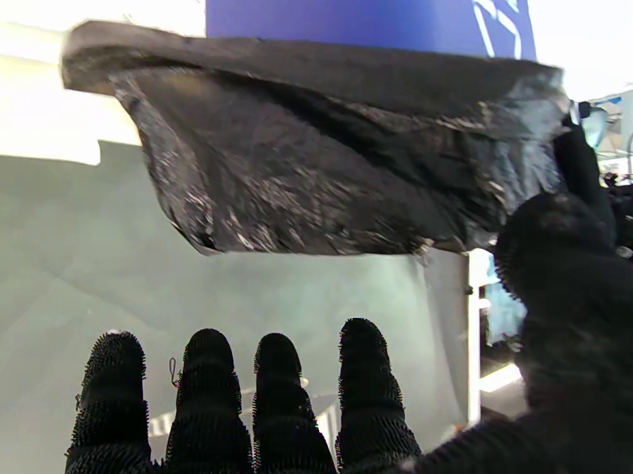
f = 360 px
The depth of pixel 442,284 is 132.1 cm.
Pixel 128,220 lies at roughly 57.5 cm from the camera.
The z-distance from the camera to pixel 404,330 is 112.2 cm.
